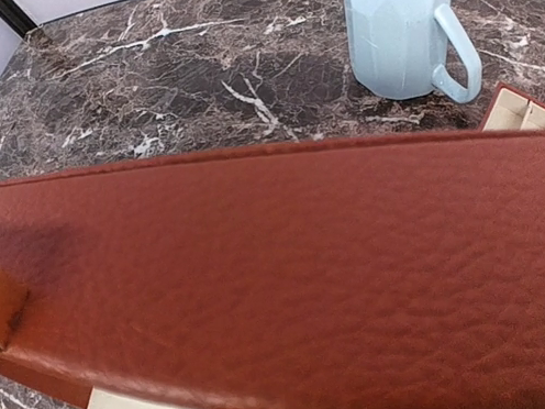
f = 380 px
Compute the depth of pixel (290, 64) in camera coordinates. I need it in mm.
324 mm
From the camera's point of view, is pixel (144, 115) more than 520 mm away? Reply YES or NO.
NO
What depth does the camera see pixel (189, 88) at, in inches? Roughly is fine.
14 in
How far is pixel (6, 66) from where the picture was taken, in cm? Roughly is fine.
55 cm
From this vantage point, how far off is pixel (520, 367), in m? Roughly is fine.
0.04 m
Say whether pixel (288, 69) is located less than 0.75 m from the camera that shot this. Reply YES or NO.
YES
